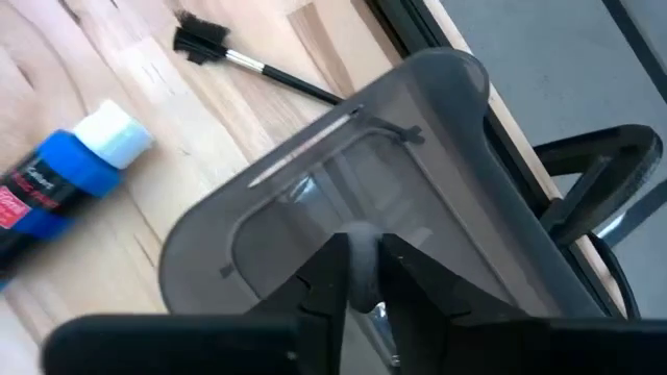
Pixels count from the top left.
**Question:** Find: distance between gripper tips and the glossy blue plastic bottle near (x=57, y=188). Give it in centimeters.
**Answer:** 13.4 cm

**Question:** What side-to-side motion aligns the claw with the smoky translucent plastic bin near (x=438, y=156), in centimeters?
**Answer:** right by 5.4 cm

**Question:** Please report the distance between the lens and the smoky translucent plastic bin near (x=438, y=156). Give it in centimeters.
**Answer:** 20.8 cm

